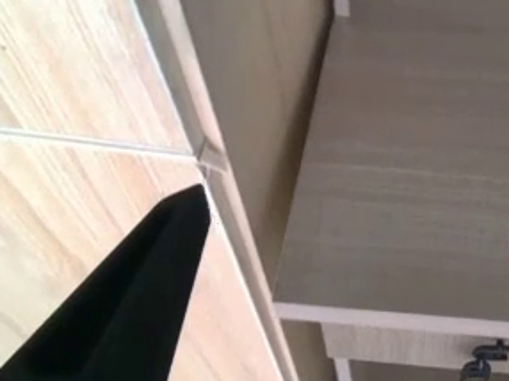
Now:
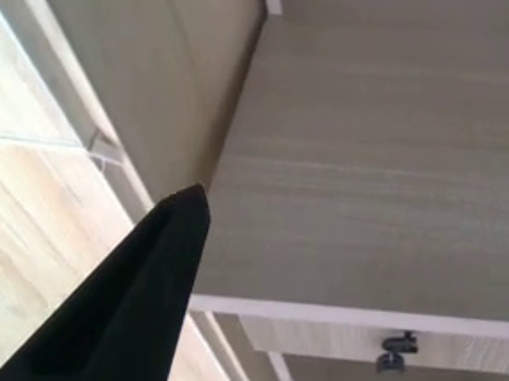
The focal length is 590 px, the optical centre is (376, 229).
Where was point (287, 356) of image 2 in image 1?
[352, 362]
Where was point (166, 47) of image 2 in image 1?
[260, 52]
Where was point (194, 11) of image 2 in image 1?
[281, 15]
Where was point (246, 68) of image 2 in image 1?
[314, 71]
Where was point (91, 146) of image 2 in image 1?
[200, 154]
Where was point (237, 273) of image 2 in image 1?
[330, 281]
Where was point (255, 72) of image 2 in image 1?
[327, 75]
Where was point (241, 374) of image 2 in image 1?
[295, 379]
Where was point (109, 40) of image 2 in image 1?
[221, 46]
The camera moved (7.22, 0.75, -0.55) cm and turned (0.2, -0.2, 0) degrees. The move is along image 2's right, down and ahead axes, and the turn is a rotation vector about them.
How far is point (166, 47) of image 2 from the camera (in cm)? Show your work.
In image 1: (260, 52)
Lens distortion: small
Corrected for the turn = (260, 52) rotated by (-0.2, 0.2, 0) degrees = (262, 54)
Parallax in x = 262 − 166 = 96 px
Pixels from centre = 262 − 376 = -114 px
Depth = (focal length × move right − pixels from centre × move ahead) / parallax = (590 × 7.22 − (-114) × (-0.55)) / 96 = (4259.8 − 62.7) / 96 = 4197.1 / 96 = 43.7 cm
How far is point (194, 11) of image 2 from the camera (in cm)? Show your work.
In image 1: (281, 15)
Lens distortion: small
Corrected for the turn = (281, 15) rotated by (-0.2, 0.2, 0) degrees = (283, 17)
Parallax in x = 283 − 194 = 89 px
Pixels from centre = 283 − 376 = -93 px
Depth = (focal length × move right − pixels from centre × move ahead) / parallax = (590 × 7.22 − (-93) × (-0.55)) / 89 = (4259.8 − 51.15) / 89 = 4208.65 / 89 = 47.3 cm
